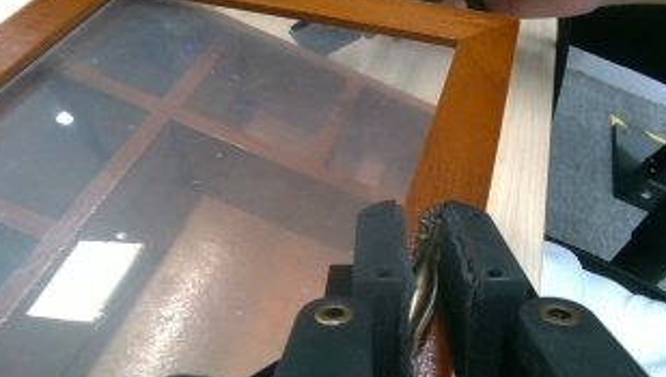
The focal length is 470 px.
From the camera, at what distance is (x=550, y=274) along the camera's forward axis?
32.8cm

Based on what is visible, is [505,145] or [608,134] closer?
[505,145]

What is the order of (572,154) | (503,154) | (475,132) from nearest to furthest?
1. (475,132)
2. (503,154)
3. (572,154)

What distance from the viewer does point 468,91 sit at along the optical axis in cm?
18.9

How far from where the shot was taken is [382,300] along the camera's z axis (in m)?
0.079

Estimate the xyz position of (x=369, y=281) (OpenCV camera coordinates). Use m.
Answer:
(0.006, 0.016, 0.079)

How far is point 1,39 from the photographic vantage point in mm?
213

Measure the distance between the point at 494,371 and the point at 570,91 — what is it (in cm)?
177.8

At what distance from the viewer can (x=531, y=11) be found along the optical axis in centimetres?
32.9

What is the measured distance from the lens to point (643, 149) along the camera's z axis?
1.482m

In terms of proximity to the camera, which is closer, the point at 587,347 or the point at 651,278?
the point at 587,347

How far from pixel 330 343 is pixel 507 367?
3.2cm

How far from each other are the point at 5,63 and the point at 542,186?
29.0 cm

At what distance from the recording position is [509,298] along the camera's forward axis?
7.3cm

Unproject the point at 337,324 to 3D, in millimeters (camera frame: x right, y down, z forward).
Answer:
(1, 21, 70)

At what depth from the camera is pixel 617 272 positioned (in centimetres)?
44.9

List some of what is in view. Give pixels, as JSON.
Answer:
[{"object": "small brass handle", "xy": [419, 276]}]

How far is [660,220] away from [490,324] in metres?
0.464
